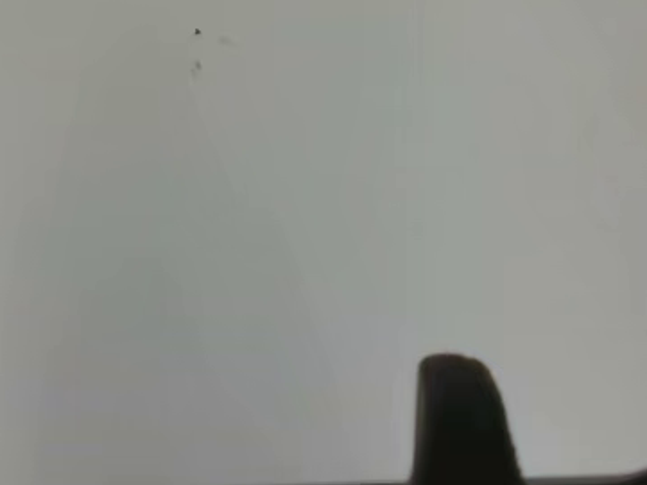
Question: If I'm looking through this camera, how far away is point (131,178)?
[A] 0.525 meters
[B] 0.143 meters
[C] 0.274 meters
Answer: [A] 0.525 meters

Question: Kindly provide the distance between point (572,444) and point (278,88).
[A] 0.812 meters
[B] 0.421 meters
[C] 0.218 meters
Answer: [C] 0.218 meters

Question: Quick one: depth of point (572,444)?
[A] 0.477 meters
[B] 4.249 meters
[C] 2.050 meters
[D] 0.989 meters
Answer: [A] 0.477 meters

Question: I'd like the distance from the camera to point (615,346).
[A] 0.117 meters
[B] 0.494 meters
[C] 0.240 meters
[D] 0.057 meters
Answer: [B] 0.494 meters

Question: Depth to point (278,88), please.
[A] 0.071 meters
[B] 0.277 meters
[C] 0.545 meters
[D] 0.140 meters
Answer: [C] 0.545 meters

